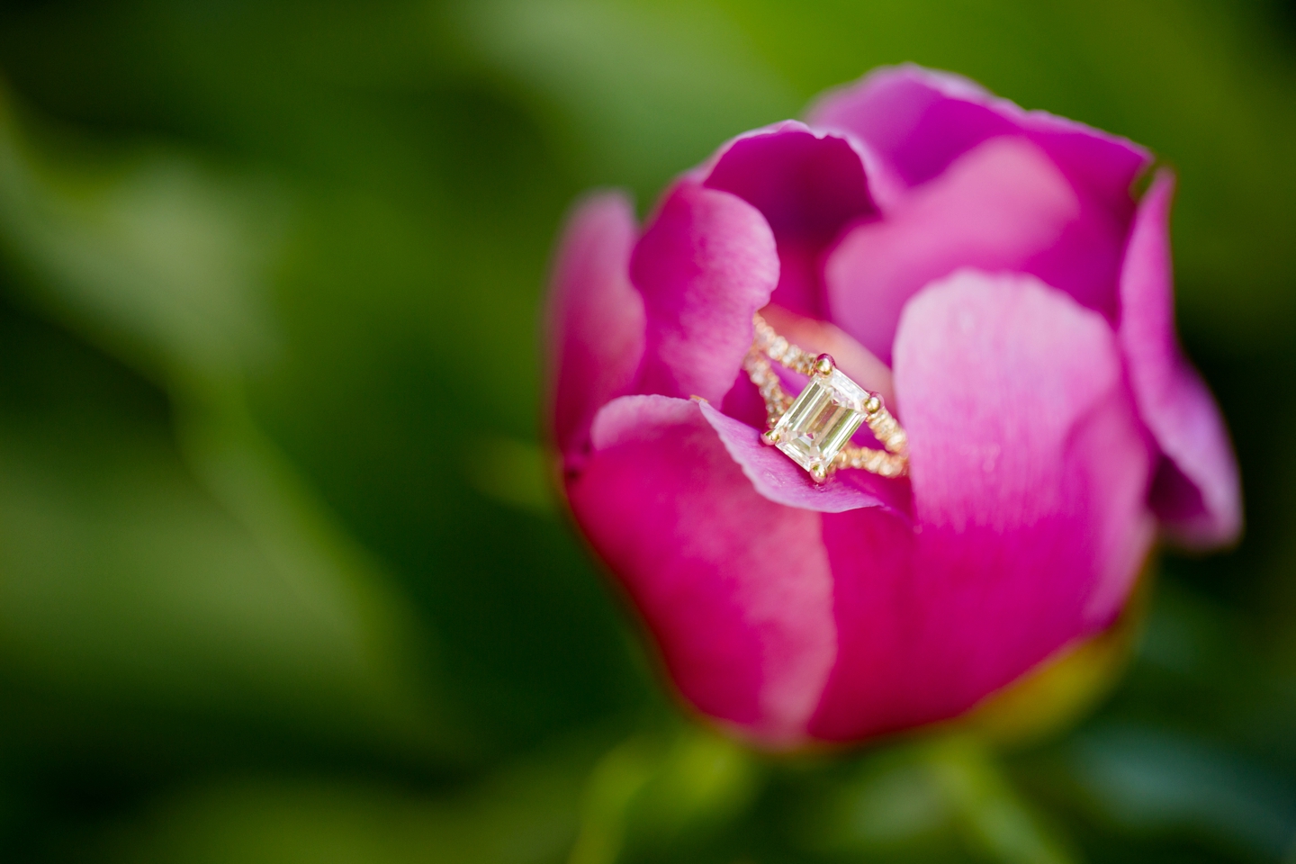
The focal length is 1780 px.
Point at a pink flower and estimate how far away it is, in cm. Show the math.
Location: (954, 351)
Edges: (627, 584), (1172, 191)
Size in the image = √((1172 - 627)² + (584 - 191)²) = 672 px
True size ≈ 5.9 cm
Distance = focal length × true size / size in the image = 1780 × 5.9 / 672 = 15.6 cm
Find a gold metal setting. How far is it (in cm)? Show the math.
Location: (822, 412)
Edges: (748, 351), (902, 475)
Size in the image = √((902 - 748)² + (475 - 351)²) = 198 px
True size ≈ 1.7 cm
Distance = focal length × true size / size in the image = 1780 × 1.7 / 198 = 15.3 cm
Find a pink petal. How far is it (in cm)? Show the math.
Location: (989, 508)
Edges: (907, 725), (1063, 294)
Size in the image = √((1063 - 907)² + (725 - 294)²) = 458 px
True size ≈ 3.9 cm
Distance = focal length × true size / size in the image = 1780 × 3.9 / 458 = 15.2 cm
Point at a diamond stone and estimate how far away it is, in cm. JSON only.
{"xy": [821, 421], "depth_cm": 14.9}
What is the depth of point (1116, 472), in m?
0.16
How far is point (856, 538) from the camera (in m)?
0.15
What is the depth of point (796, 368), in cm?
15.7
